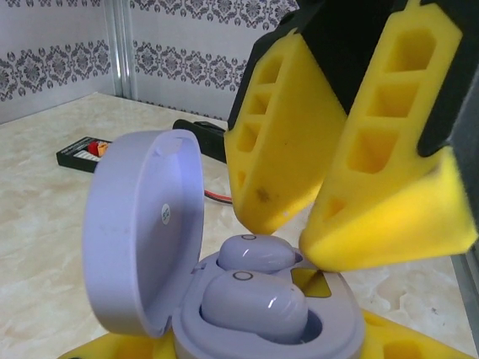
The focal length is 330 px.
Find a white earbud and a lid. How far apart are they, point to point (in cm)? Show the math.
White earbud: at (259, 303), depth ≈ 6.1 cm
Lid: at (126, 204), depth ≈ 4.9 cm
Gap in the image plane ≈ 2.7 cm
Depth gap = 6.1 − 4.9 = 1.2 cm
Total distance = √(gap in the image plane² + depth gap²) = √(2.7² + 1.2²) = 3.0 cm
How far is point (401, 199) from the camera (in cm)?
6.6
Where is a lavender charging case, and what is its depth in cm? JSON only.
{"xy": [147, 278], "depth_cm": 6.7}
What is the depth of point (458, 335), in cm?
29.8
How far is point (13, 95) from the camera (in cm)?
55.6
